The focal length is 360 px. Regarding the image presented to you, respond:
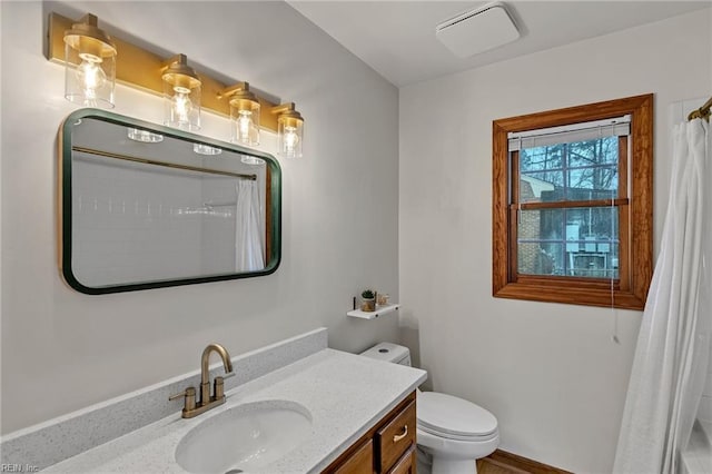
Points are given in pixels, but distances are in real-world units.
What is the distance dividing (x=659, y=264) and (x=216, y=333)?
6.54 ft

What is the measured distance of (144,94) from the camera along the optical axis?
3.70ft

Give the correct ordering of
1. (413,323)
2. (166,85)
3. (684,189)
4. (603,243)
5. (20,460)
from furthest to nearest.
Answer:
(413,323) > (603,243) > (684,189) > (166,85) > (20,460)

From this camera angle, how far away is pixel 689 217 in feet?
5.22

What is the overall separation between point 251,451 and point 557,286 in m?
1.84

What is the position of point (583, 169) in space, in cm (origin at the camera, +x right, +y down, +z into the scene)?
(132, -39, 209)

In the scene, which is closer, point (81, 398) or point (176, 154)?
point (81, 398)

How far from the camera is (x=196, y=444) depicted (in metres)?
1.09

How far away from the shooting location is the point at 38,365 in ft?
3.01

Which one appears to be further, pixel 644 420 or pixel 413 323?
pixel 413 323

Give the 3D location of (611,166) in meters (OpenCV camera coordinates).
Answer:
(1.42, -0.39, 2.01)

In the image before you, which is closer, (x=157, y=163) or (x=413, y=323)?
(x=157, y=163)

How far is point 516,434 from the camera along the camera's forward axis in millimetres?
2191

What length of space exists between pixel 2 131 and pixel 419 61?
2.04 metres

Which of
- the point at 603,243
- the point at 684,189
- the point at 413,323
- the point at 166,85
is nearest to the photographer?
the point at 166,85

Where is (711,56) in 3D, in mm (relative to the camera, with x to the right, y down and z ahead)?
(1704, -867, 1729)

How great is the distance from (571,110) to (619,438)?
1.74 metres

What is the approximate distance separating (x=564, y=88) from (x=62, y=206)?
7.84 ft

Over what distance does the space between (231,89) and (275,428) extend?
4.05 ft

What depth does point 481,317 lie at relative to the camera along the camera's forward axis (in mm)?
2311

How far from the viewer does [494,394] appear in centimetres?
227

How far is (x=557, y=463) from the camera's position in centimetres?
208

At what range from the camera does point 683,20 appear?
5.84 ft
